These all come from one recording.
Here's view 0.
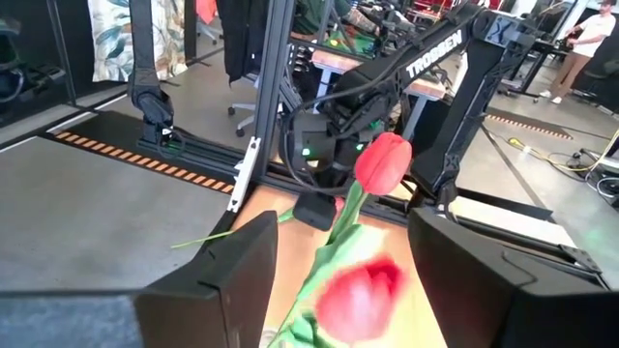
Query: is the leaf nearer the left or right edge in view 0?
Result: Left
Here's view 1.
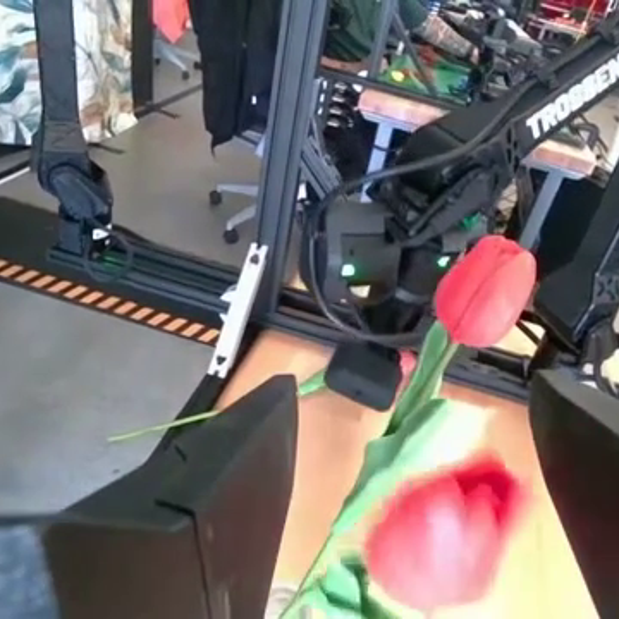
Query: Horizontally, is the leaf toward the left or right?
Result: Left
